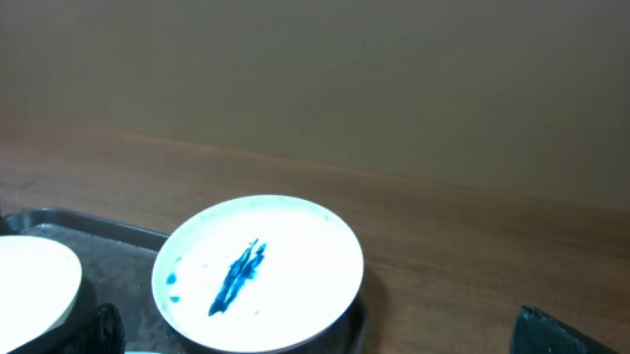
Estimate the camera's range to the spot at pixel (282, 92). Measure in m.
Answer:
It's 0.621 metres away.
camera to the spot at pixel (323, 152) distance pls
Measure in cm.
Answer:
About 64.4 centimetres from the camera.
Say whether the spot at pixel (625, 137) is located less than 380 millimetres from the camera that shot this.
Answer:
no
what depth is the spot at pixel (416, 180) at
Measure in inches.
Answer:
It's roughly 24.0 inches from the lens.
